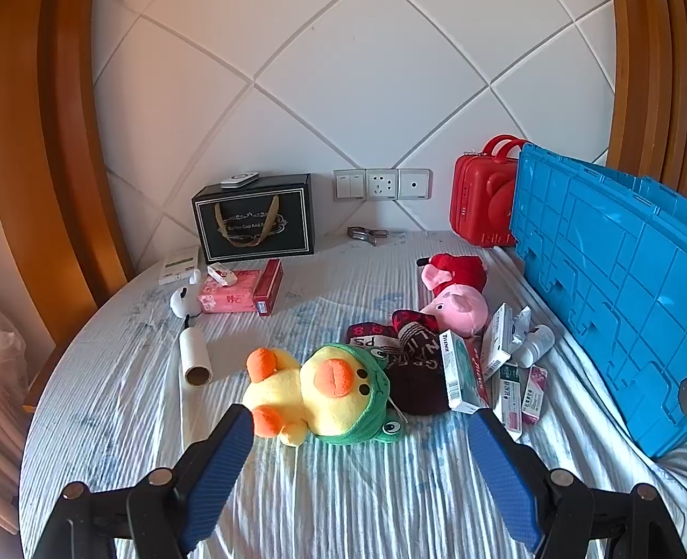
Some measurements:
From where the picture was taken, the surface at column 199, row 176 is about 31 in away.
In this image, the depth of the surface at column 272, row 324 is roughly 23 in.
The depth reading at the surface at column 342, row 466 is 13 in.
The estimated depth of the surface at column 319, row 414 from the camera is 13 in.
